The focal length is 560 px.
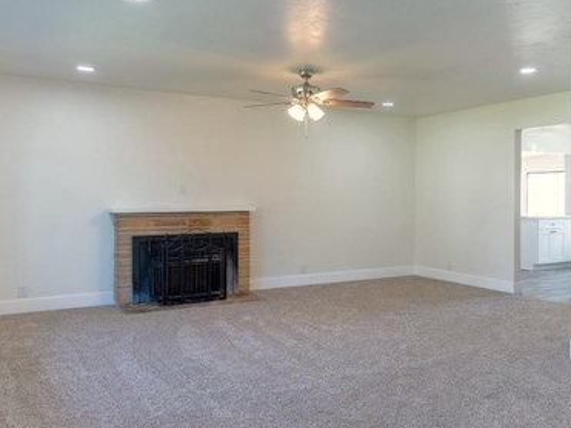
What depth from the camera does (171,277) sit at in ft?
21.7

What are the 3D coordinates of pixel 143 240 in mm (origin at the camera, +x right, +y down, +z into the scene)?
(-1573, 298, 6557)

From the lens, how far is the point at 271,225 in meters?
7.60

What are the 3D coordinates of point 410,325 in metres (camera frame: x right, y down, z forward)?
(1.22, 1.09, 5.34)

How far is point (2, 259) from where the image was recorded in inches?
248

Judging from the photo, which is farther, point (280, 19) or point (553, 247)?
point (553, 247)

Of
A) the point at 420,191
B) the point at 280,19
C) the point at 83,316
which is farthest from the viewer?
the point at 420,191

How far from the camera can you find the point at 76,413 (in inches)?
135

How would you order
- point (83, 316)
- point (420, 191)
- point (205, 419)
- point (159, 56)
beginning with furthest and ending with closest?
point (420, 191)
point (83, 316)
point (159, 56)
point (205, 419)

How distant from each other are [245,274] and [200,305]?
31.8 inches

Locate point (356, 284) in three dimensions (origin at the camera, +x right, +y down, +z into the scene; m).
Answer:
(1.01, 0.99, 7.84)

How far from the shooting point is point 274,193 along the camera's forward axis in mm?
7607

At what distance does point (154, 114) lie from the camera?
272 inches

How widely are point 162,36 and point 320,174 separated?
12.4ft

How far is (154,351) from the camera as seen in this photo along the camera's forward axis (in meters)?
4.70

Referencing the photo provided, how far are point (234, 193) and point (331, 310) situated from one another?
85.0 inches

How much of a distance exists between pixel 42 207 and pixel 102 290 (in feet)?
3.69

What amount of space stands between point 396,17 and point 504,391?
2633 mm

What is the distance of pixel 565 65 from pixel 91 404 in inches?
190

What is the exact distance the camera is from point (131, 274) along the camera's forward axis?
6.54m

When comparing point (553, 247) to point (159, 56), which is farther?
point (553, 247)

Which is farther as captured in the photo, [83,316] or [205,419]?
[83,316]

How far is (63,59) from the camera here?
5438 millimetres
